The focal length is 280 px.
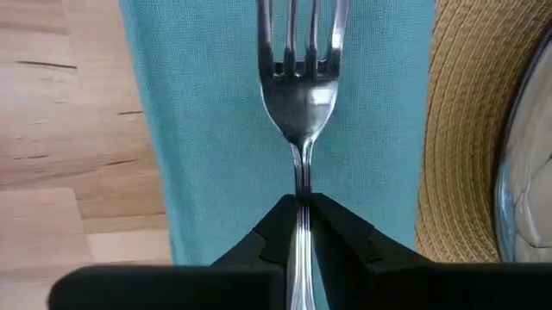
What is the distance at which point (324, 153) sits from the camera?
132mm

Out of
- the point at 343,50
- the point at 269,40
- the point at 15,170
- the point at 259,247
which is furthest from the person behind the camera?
the point at 15,170

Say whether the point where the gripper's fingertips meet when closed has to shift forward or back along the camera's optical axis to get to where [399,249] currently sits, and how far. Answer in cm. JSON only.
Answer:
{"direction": "back", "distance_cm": 4.7}

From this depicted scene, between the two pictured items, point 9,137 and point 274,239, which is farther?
point 9,137

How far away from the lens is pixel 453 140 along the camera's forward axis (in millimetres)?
133

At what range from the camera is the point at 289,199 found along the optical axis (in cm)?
9.6

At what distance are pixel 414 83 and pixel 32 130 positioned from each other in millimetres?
179

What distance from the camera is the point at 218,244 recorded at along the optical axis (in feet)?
0.483

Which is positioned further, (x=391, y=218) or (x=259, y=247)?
(x=391, y=218)

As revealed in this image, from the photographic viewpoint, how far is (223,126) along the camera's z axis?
0.418 ft

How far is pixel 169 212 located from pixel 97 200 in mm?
40

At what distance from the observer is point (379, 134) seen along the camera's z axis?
12.9 cm

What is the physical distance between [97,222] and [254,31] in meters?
0.128

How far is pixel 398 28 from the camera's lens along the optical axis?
11.5 cm

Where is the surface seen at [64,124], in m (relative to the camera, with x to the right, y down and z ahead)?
(-0.102, -0.016, 0.132)

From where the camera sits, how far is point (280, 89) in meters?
0.098

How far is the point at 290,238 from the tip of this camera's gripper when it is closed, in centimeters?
4.1

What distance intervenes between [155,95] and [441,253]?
0.545 feet

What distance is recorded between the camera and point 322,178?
0.135 m

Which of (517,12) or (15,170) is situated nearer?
(517,12)

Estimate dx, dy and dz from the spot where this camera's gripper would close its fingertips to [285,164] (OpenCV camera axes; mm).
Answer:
(-7, -16, 24)

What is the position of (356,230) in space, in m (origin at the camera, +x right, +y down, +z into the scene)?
(0.020, 0.019, 0.072)

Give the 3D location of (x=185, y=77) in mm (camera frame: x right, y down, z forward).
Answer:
(-40, -35, 120)

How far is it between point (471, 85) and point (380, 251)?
0.348ft

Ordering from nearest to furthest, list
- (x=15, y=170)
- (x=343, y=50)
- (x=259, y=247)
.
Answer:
(x=259, y=247) < (x=343, y=50) < (x=15, y=170)

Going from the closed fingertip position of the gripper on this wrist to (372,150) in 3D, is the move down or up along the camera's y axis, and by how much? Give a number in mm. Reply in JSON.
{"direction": "up", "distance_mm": 23}

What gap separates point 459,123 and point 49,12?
18.8 centimetres
